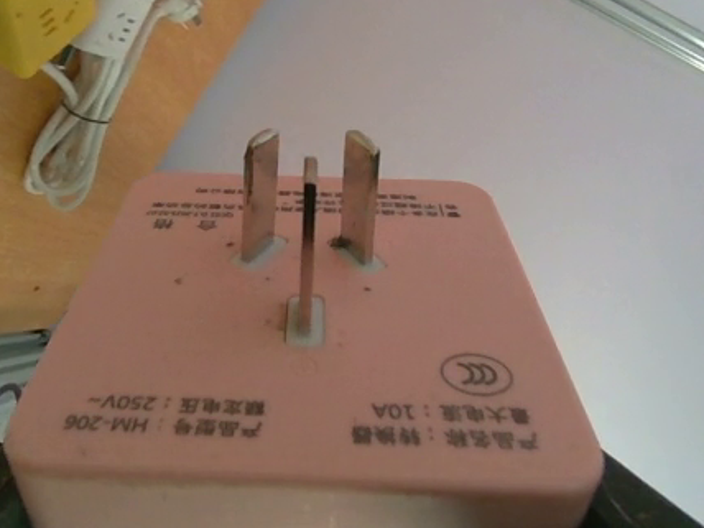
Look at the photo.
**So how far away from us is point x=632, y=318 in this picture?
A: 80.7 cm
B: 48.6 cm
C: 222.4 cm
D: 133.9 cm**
A: 80.7 cm

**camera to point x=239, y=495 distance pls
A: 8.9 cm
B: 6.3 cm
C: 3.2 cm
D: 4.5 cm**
B: 6.3 cm

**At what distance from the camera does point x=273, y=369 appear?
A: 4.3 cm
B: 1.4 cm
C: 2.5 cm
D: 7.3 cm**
D: 7.3 cm

